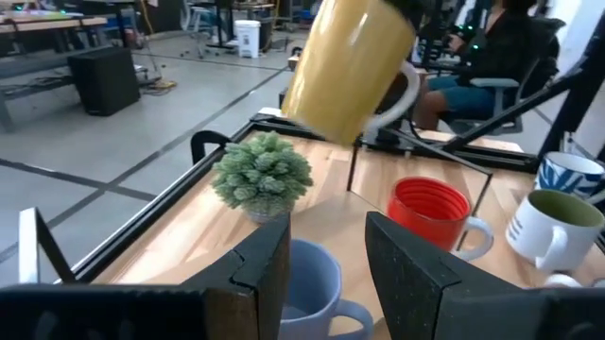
If the spiky green potted plant should be pushed toward the yellow mug at (362, 37), do the fingers go on its left or right side in the camera image?
A. right
B. left
B
If the spiky green potted plant were put where the blue mug at (312, 263) is and the blue mug at (312, 263) where the spiky green potted plant is, would the blue mug at (312, 263) be moving away from the camera?
A. yes
B. no
A
Moving straight from the camera at a steady speed, which of the yellow mug at (362, 37) or the spiky green potted plant would be reached sooner?
A. the yellow mug
B. the spiky green potted plant
A
If your gaze crosses the photo side to side and lands on the yellow mug at (362, 37) earlier than the spiky green potted plant, which edge is it heading toward, right or left?
A. right
B. left
B
